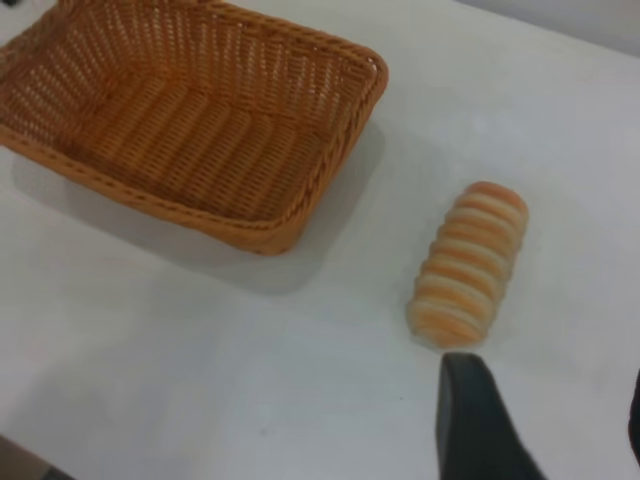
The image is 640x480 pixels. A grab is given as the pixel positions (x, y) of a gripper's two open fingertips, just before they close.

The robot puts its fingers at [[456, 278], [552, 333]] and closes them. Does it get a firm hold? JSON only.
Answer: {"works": false, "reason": "finger_hits_object"}

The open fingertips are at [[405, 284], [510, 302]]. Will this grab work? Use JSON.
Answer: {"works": true}

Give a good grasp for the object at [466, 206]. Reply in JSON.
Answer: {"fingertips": [[415, 247], [521, 286]]}

